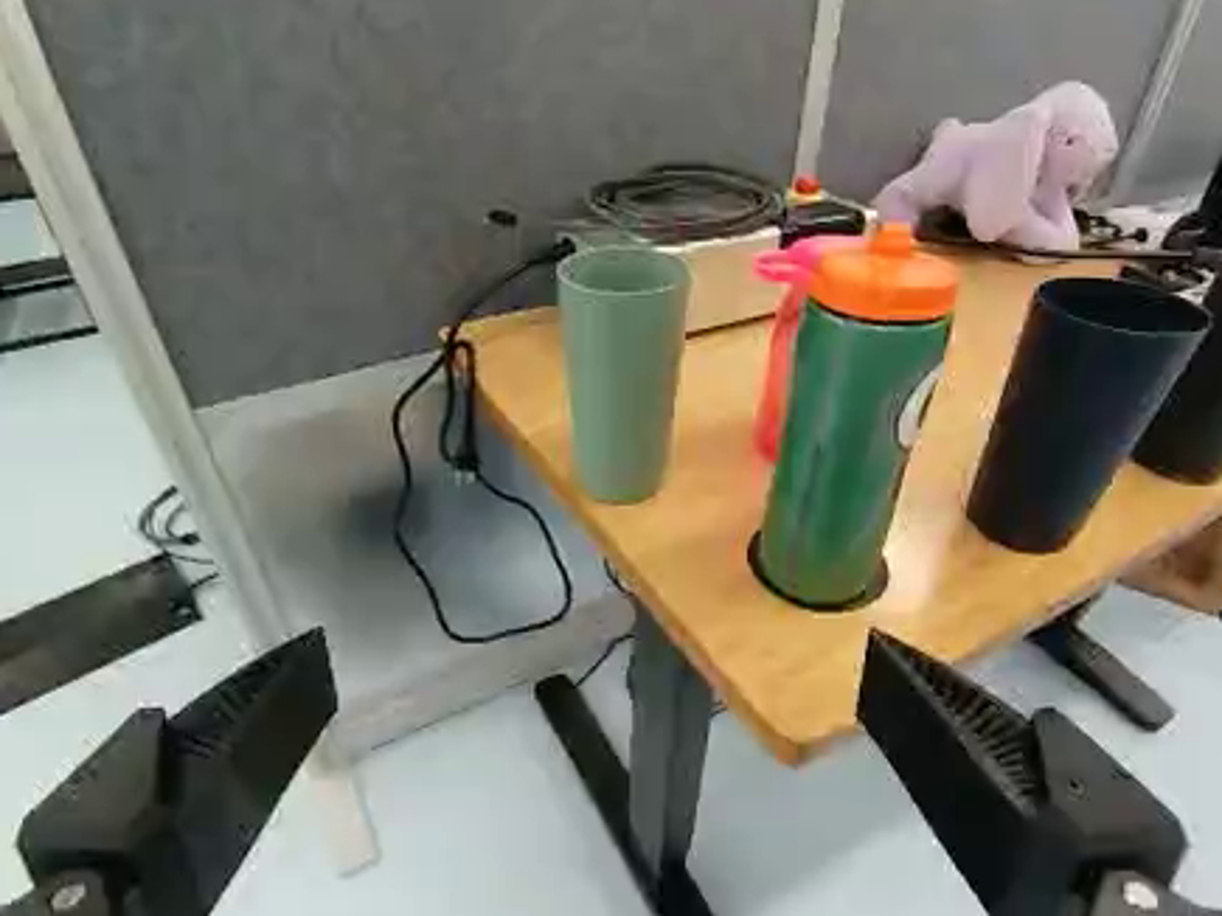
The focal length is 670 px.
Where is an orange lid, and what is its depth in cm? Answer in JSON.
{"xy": [883, 282], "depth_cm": 30.4}
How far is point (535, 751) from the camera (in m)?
1.03
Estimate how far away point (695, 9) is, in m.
0.73
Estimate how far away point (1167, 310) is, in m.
0.38
